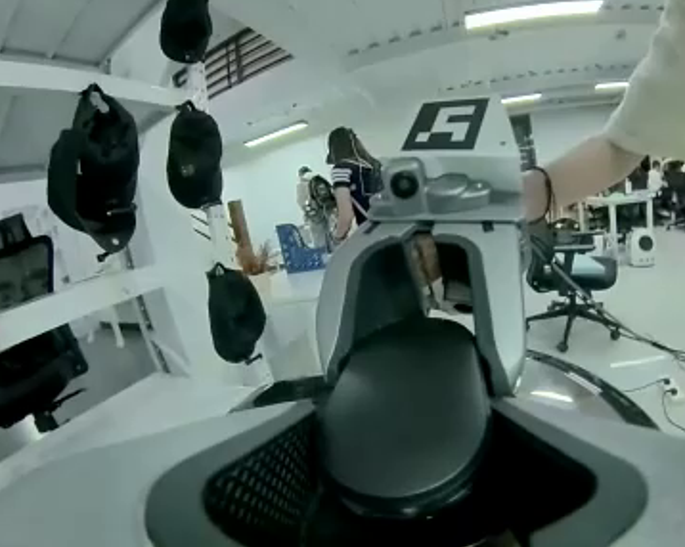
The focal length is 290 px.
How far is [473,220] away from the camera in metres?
0.149

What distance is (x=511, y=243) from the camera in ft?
0.427

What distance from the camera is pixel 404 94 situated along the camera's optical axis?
12.843ft

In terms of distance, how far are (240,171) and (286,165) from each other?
944 millimetres

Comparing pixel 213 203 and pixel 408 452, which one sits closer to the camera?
pixel 408 452

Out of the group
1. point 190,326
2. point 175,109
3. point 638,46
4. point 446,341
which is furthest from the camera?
point 638,46

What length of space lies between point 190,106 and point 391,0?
2.470 m

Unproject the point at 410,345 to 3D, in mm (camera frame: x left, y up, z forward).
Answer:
(-26, -29, 112)

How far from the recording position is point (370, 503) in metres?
0.077

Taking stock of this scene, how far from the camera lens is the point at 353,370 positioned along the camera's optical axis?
10.9cm

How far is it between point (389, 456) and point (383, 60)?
3636 millimetres

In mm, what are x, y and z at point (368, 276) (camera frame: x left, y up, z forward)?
(-15, -2, 167)

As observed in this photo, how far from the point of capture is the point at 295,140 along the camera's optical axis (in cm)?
460.5

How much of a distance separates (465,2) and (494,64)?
186.1 cm

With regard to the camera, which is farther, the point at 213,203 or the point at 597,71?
the point at 597,71

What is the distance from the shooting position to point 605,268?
4.311 ft

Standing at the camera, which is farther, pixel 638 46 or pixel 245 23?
pixel 638 46

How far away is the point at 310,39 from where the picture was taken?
7.530 ft

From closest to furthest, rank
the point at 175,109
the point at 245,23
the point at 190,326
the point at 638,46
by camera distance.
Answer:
the point at 175,109
the point at 190,326
the point at 245,23
the point at 638,46

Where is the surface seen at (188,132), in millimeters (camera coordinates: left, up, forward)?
(364, 315, 609)

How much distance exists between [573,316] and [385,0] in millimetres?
3009

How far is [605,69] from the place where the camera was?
9.745 ft

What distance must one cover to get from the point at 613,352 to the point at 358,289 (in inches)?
77.15
